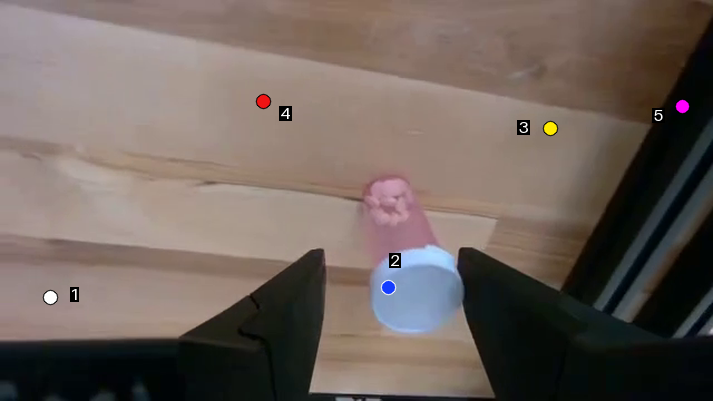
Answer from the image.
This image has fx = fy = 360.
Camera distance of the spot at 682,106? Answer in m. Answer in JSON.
{"value_m": 0.142}
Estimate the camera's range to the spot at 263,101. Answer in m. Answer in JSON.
{"value_m": 0.132}
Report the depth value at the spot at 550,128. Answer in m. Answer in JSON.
{"value_m": 0.149}
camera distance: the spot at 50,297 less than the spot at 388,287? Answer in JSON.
{"value": false}
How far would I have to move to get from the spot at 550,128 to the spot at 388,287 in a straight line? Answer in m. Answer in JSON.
{"value_m": 0.102}
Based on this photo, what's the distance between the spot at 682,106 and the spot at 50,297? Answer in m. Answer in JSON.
{"value_m": 0.282}
